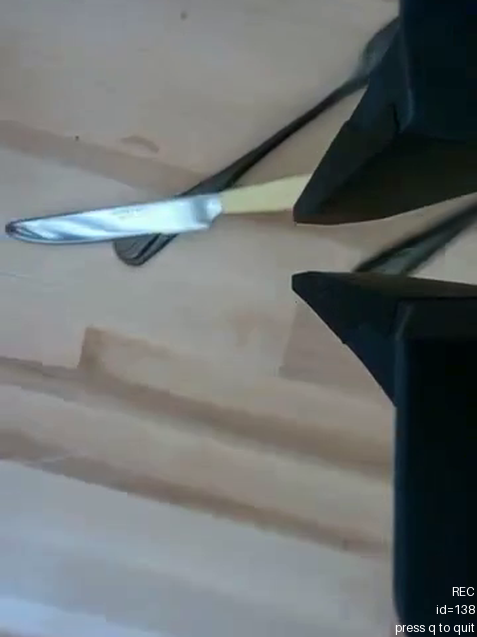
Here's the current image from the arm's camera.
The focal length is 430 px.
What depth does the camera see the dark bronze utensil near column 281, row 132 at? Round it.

Around 20cm.

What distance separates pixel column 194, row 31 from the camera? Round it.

Around 19cm.

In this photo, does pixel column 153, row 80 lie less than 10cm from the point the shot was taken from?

No.

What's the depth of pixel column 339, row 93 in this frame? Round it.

Around 19cm.

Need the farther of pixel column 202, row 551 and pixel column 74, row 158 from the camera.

Pixel column 202, row 551.

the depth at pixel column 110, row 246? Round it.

Around 21cm.

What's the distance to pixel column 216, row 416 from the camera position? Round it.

Around 23cm.

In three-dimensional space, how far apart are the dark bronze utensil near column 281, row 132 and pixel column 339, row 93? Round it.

Around 3cm.

